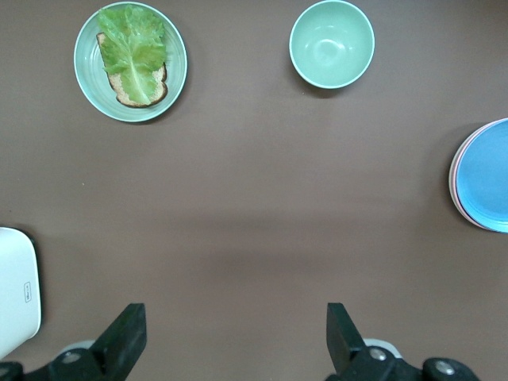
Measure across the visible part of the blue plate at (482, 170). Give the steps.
Physical size ~ 16.1 cm
Edge pixels: (482, 132), (482, 225)
Size in pixels = 225 - 132 = 93 px
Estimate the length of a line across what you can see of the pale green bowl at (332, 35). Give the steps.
Physical size ~ 13.6 cm
Edge pixels: (289, 44), (374, 44)
Size in pixels = 374 - 289 = 85 px
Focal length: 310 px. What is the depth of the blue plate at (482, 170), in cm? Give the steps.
Distance from the camera = focal length * physical size / size in pixels = 310 * 16.1 / 93 = 53.7 cm
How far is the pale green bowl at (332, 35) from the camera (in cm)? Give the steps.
Distance from the camera = focal length * physical size / size in pixels = 310 * 13.6 / 85 = 49.6 cm
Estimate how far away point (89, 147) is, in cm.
57.6
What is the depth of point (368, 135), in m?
0.553
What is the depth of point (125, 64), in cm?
52.1
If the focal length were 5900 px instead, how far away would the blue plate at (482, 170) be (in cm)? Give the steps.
Distance from the camera = focal length * physical size / size in pixels = 5900 * 16.1 / 93 = 1021.4 cm
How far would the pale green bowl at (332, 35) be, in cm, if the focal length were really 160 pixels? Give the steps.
Distance from the camera = focal length * physical size / size in pixels = 160 * 13.6 / 85 = 25.6 cm
